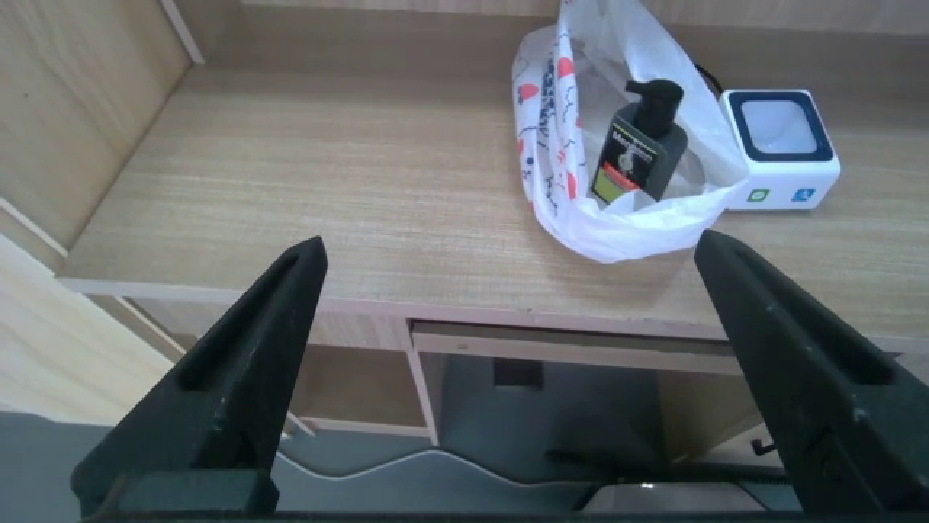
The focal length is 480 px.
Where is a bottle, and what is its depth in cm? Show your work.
Pixel: (646, 140)
Endpoints: (606, 134), (680, 158)
Span in the image = √((680 - 606)² + (158 - 134)²) = 78 px
True span ≈ 6.2 cm
Depth = focal length · true span / span in the image = 480 · 6.2 / 78 = 38.2 cm
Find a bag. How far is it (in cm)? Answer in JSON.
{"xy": [607, 45], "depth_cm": 52.7}
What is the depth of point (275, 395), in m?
0.097
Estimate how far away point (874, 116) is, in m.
0.549
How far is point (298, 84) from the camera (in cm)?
55.9
